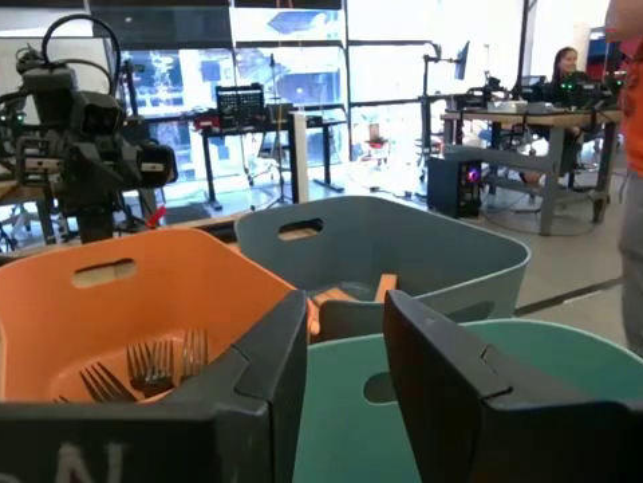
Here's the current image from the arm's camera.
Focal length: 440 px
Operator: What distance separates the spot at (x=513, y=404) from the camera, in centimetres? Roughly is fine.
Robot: 6 centimetres
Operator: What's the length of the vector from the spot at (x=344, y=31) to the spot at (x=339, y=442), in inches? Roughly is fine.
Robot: 210 inches
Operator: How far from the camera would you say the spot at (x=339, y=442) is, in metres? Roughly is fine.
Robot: 0.24 metres
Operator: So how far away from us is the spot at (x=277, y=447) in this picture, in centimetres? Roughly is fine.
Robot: 6 centimetres
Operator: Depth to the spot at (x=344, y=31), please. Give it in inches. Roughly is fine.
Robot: 195 inches
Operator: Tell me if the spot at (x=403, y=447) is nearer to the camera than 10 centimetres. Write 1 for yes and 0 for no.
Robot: 0
